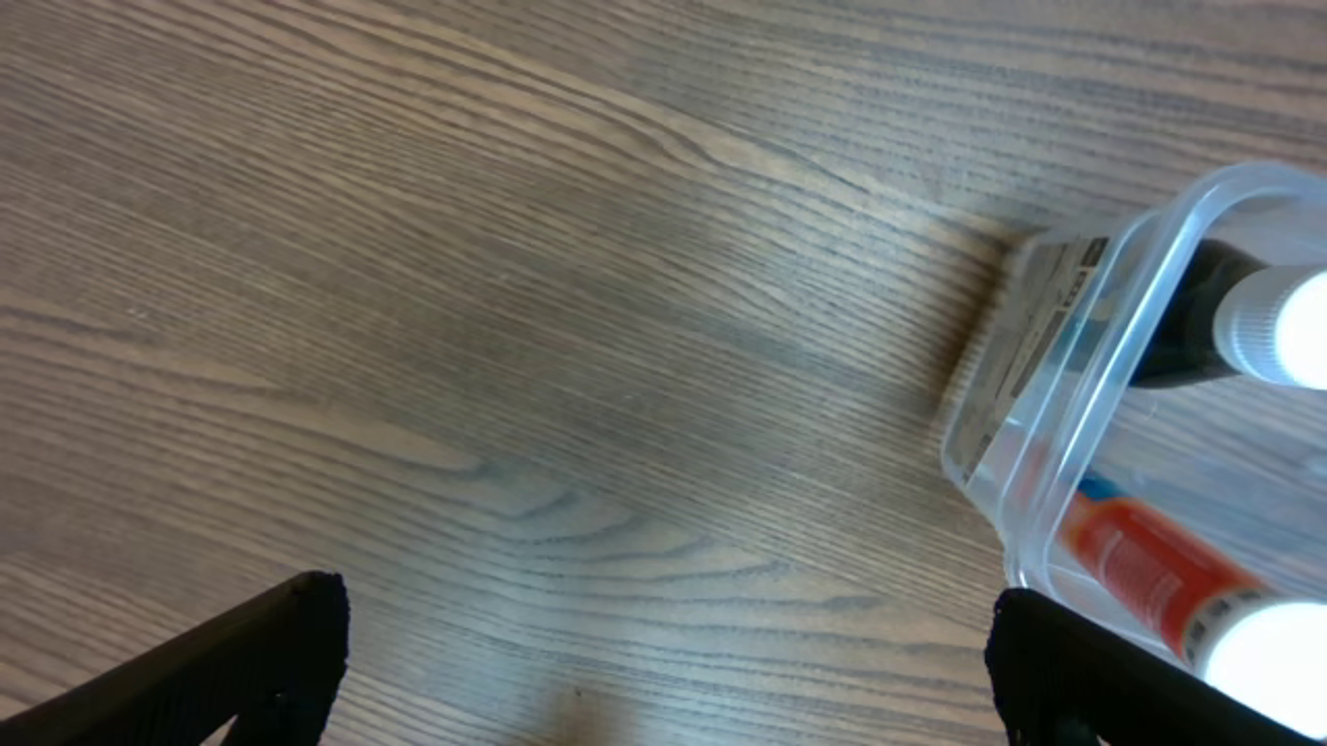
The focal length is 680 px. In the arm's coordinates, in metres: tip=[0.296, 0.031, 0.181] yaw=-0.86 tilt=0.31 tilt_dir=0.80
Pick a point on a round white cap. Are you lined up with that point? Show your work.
Round white cap: at (1269, 328)
Where the gripper would land: (675, 387)
Offset right in the image ≈ 0.143 m
Offset up in the image ≈ 0.035 m
Image right, in the arm's axes = (cos(yaw), sin(yaw)) = (cos(-0.86), sin(-0.86)) = (0.652, -0.758)
Image up, in the arm's axes = (-sin(yaw), cos(yaw)) = (0.758, 0.652)
Move = offset right × image right + offset up × image up = 0.143 × (0.652, -0.758) + 0.035 × (0.758, 0.652) = (0.120, -0.086) m
New position = tip + move = (0.296, 0.031) + (0.120, -0.086) = (0.416, -0.055) m
Length of the move = √(0.120² + (-0.086)²) = 0.148 m
Lined up (within 0.02 m)? 0.148 ≥ 0.02, so no
